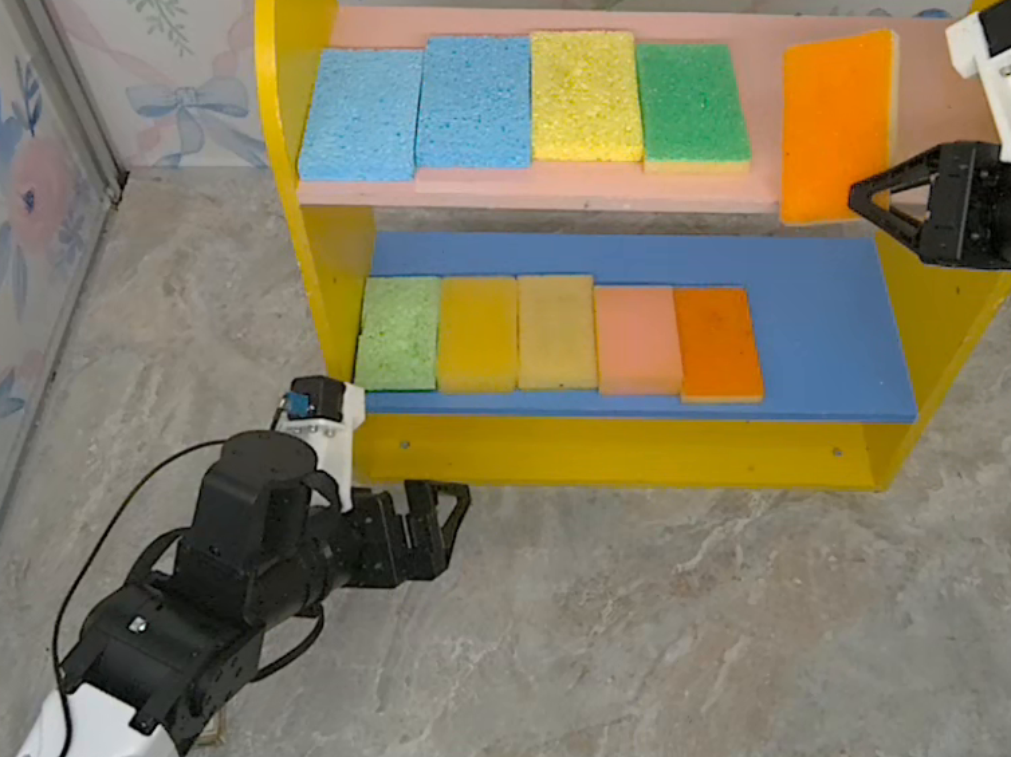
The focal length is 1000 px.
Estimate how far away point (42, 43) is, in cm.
107.3
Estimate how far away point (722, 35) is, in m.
0.756
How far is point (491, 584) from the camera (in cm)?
91.1
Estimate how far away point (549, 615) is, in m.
0.895
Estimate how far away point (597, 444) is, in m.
0.984
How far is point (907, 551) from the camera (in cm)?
92.8
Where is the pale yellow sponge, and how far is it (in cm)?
(555, 312), 89.8 cm
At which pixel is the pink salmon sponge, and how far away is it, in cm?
(640, 339), 87.0 cm
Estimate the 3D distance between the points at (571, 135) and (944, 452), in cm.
57.0
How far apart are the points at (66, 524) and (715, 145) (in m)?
0.703
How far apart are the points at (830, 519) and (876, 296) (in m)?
0.216
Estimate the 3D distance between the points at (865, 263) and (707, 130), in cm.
36.8
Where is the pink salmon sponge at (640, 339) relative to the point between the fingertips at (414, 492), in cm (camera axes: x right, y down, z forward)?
18.5, -11.3, 9.2
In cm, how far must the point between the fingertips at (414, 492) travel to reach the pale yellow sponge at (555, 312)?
21.3
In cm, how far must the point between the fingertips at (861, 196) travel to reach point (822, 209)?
2.4
